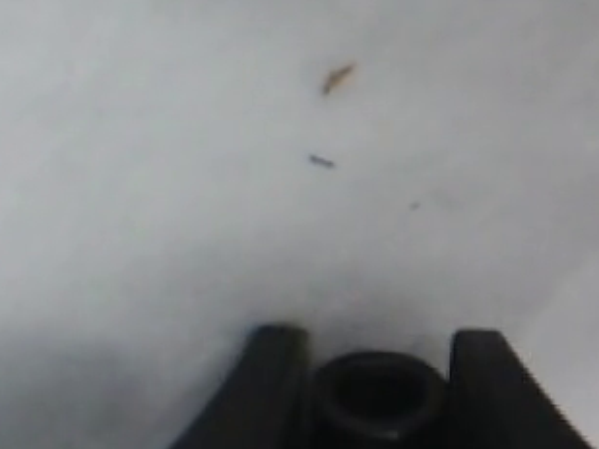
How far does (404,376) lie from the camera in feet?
0.38

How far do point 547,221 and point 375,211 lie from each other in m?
0.03

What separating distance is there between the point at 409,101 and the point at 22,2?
0.04 m

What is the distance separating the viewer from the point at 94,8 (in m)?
0.10

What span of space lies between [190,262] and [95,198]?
0.01 m

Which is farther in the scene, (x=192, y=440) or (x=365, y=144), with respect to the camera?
(x=365, y=144)

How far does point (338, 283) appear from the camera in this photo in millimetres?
119

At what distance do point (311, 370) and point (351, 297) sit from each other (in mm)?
11

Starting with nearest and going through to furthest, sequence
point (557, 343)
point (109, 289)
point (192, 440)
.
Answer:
1. point (192, 440)
2. point (109, 289)
3. point (557, 343)

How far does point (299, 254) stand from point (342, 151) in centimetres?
1.4

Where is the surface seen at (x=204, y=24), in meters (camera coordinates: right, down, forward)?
(-0.010, -0.021, 0.102)

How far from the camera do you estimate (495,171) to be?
0.392ft

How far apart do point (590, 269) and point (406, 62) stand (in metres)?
0.04

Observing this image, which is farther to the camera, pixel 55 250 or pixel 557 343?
pixel 557 343

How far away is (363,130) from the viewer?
112 mm

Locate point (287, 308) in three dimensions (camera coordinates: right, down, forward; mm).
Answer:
(-1, 10, 118)

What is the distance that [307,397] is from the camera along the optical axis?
10.8cm

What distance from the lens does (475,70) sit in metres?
0.11

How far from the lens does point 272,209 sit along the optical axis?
0.11 meters

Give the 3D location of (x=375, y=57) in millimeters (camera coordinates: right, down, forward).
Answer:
(9, -19, 109)

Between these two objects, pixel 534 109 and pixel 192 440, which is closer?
pixel 192 440

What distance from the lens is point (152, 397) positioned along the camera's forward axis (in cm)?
11.7

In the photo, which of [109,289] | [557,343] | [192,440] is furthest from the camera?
[557,343]
